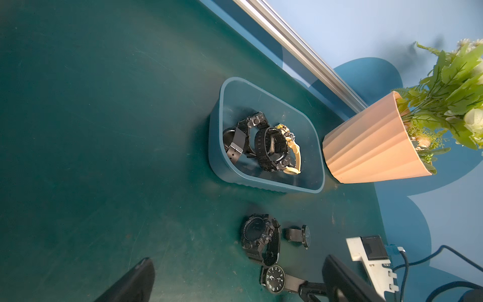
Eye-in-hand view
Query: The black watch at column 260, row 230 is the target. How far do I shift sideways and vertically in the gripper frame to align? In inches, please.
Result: right by 1.2 / down by 4.3
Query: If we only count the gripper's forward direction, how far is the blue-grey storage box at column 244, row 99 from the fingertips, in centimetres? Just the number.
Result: 25.3
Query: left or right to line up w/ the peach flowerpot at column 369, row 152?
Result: right
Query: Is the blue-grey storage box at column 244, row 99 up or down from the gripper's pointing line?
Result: up
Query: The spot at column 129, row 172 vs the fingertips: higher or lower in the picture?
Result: higher
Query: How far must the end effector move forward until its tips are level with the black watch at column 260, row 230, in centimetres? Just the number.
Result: 11.1
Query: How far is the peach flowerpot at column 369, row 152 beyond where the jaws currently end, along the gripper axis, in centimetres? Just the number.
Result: 28.7
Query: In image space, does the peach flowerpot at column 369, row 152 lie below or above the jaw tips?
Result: above
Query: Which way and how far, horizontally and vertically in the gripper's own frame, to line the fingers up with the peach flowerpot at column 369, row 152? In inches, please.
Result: right by 11.8 / down by 3.0
